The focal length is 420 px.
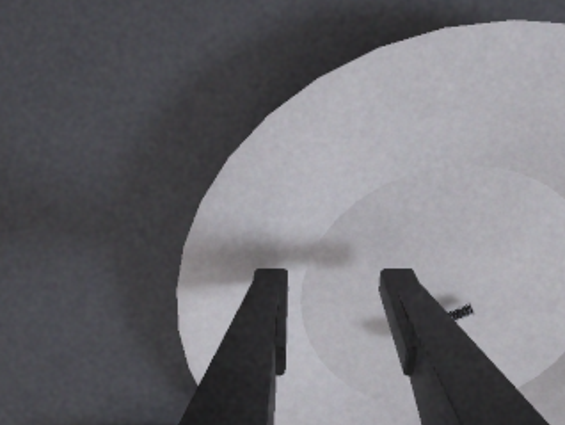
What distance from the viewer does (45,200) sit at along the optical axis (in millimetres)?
129

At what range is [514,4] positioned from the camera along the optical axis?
0.100 m

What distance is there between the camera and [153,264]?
5.33 inches

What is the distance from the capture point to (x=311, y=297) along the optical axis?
132mm

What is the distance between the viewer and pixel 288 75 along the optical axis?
0.360ft

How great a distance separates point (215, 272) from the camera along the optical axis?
11.7cm

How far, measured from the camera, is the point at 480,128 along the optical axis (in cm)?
10.3
